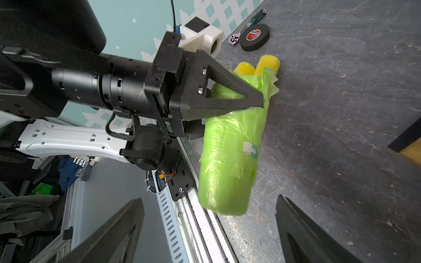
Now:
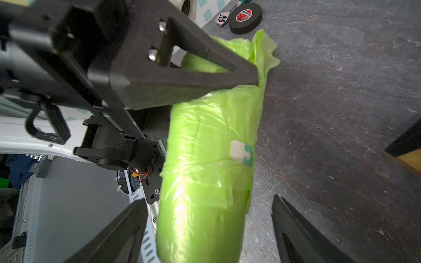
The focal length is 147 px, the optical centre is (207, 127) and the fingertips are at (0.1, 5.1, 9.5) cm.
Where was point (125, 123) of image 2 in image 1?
[177, 128]
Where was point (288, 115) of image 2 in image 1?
[296, 120]
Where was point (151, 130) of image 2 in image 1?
[190, 132]
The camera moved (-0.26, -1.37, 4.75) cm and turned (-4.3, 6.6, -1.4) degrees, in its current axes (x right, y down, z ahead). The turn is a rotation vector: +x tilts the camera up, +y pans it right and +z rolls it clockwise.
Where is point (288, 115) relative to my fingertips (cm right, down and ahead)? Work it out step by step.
In image 1: (296, 120)
Lens distortion: small
Without the rotation = (296, 120) rotated by (4.3, -6.6, 1.4) degrees = (275, 111)
Disparity in x = 275 − 288 = -13 px
Pixels from centre = 275 − 207 = 68 px
Depth = (focal length × move right − pixels from centre × move ahead) ÷ disparity = (147 × (-0.26) − 68 × 4.75) ÷ (-13) = (-38.22 − 323) ÷ (-13) = -361.22 ÷ (-13) = 27.8 cm
Right of the camera ≈ 15.4 cm
Down from the camera ≈ -2.0 cm
From the fingertips = (right, down, depth) − fingertips = (15.4, -2.0, 27.8) − (0.1, 5.1, 9.5) = (15.3, -7.1, 18.3) cm
If I closed now, would that point be between the fingertips? no
